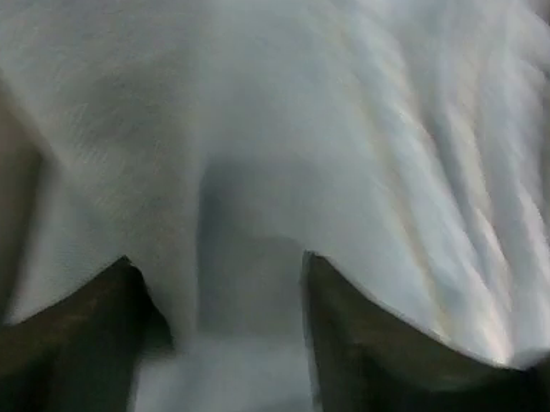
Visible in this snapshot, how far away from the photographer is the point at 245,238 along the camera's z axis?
159 millimetres

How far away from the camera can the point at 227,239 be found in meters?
0.160

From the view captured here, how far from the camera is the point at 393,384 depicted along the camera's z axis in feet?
0.214

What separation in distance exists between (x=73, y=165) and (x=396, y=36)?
0.092 metres

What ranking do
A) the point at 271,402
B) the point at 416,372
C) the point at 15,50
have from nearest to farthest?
the point at 416,372
the point at 15,50
the point at 271,402

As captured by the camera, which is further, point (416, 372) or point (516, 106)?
point (516, 106)

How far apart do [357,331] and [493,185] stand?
3.09 inches

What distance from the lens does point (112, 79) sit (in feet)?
0.473

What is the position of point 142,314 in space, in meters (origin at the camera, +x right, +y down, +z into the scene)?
(-0.033, 0.027, 0.137)

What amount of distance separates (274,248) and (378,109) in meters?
0.047

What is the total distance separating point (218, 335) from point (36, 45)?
94 mm

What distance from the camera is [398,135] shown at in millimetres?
148

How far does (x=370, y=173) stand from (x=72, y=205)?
8.1 centimetres

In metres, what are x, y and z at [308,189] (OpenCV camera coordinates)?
(0.009, -0.004, 0.152)

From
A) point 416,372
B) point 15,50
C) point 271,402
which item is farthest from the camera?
point 271,402

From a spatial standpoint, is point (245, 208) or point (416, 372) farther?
point (245, 208)

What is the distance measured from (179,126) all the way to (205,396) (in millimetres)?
81

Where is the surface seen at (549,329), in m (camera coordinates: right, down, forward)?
(0.077, 0.035, 0.160)

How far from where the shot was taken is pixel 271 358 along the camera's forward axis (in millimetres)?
165

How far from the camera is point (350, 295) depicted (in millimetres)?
111

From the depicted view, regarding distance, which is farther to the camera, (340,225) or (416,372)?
(340,225)

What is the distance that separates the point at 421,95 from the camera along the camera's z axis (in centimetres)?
15.0

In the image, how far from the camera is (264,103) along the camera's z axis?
15.1 cm
